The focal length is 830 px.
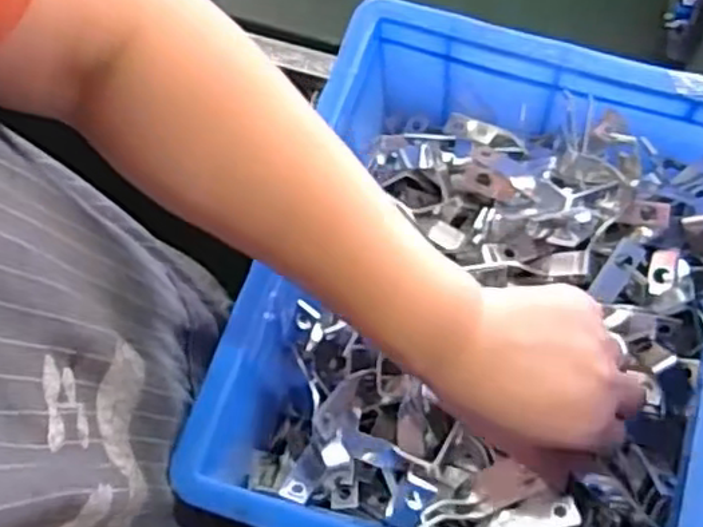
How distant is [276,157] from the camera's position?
1.107ft

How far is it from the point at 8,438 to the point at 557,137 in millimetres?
362

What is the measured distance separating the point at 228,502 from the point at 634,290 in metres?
0.252

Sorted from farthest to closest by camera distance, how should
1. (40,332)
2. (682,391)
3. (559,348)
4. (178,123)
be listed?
(682,391) → (559,348) → (178,123) → (40,332)

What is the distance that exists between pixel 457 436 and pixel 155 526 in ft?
0.535

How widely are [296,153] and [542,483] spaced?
23.6 centimetres

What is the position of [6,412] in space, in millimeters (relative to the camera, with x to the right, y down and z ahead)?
(-109, 47, 267)

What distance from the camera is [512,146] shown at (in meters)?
0.515

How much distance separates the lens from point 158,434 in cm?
39.4

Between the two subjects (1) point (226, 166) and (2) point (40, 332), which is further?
(1) point (226, 166)

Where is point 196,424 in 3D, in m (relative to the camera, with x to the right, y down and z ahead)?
(-0.076, 0.080, 0.414)

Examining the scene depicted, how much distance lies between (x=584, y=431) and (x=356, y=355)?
15.5 cm

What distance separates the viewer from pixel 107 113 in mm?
318

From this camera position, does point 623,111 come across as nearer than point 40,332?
No

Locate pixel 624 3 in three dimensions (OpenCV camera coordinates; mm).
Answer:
(226, -215, 675)

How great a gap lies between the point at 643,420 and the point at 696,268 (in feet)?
0.342

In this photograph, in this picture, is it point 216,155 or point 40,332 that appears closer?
point 40,332

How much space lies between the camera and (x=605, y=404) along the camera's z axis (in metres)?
0.376

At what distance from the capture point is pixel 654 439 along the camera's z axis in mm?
442

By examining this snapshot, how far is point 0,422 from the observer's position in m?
0.263

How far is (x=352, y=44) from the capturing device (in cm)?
47.9

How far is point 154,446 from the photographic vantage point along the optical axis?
0.392 metres

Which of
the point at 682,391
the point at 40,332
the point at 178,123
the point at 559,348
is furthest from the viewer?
the point at 682,391
